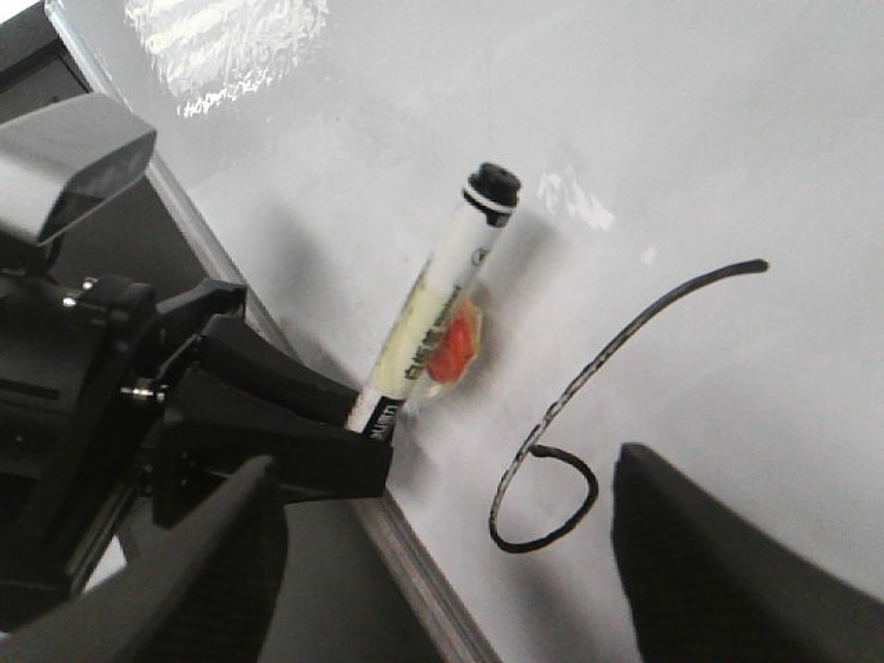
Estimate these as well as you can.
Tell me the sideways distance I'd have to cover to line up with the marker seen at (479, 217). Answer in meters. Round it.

right: 0.01 meters

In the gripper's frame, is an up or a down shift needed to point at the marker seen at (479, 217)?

up

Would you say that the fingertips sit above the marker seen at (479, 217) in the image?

no

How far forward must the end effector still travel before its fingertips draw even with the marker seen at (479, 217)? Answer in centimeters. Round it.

10 centimeters

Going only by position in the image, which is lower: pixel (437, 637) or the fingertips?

pixel (437, 637)

